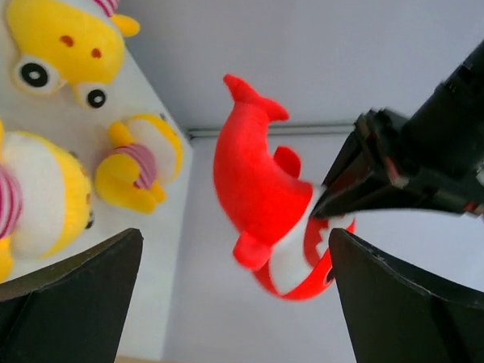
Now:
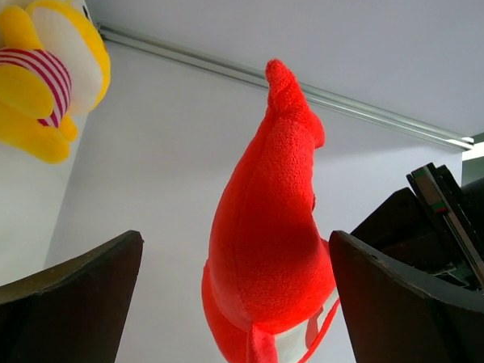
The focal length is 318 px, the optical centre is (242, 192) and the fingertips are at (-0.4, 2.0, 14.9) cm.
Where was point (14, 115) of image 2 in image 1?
[121, 184]
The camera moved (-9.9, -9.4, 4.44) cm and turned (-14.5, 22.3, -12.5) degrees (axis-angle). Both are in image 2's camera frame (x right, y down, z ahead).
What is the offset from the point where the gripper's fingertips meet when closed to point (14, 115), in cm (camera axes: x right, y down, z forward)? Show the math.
Match in image 1: (121, 184)
Lens distortion: small
Without the rotation = (121, 184) rotated by (14.5, -22.3, 12.5) degrees = (-52, 33)
Parallax in y = 33 − 115 = -82 px
Pixels from centre = 33 − 192 = -159 px
Depth = (focal length × move down − pixels from centre × move ahead) / parallax = (318 × (-9.4) − (-159) × 4.44) / (-82) = (-2989.2 − (-705.96)) / (-82) = -2283.24 / (-82) = 27.8 cm
Right of the camera ≈ -20.3 cm
Down from the camera ≈ -6.9 cm
From the fingertips = (right, down, depth) − fingertips = (-20.3, -6.9, 27.8) − (-0.4, 2.0, 14.9) = (-19.9, -8.9, 12.9) cm
Between the fingers? no
